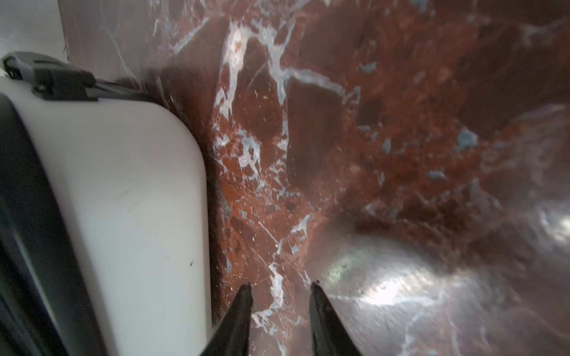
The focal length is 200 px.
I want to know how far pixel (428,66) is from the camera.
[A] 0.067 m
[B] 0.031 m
[A]

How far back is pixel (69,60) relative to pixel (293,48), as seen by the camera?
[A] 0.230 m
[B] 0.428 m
[A]

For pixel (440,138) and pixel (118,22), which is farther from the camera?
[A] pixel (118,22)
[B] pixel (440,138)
[A]

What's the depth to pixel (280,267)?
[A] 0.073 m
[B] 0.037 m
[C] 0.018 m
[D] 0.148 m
[D]

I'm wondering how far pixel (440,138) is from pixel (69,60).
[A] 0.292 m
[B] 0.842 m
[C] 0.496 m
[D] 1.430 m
[C]

